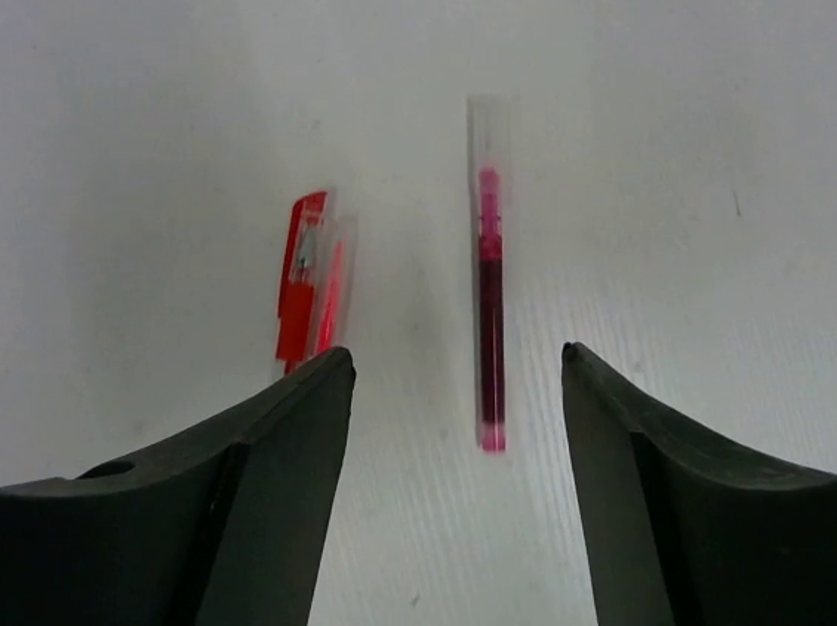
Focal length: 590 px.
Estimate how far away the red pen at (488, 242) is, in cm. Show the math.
Actual size: about 14.4 cm
Edge pixels: (488, 96), (488, 452)
Size in pixels = 452 - 96 = 356 px
Depth = focal length * actual size / size in pixels = 590 * 14.4 / 356 = 23.9 cm
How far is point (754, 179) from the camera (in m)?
0.25
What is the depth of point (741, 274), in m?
0.25
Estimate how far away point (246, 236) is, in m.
0.23
